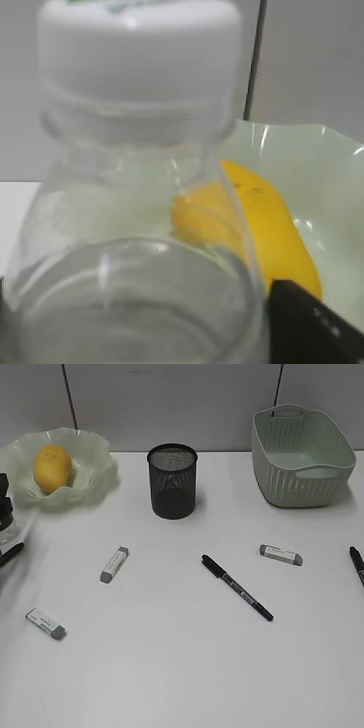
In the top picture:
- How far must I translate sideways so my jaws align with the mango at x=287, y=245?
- Right: 7.2 centimetres.
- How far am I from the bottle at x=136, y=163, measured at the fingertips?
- 22.8 centimetres.
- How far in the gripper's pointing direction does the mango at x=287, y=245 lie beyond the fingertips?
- 10.1 centimetres.
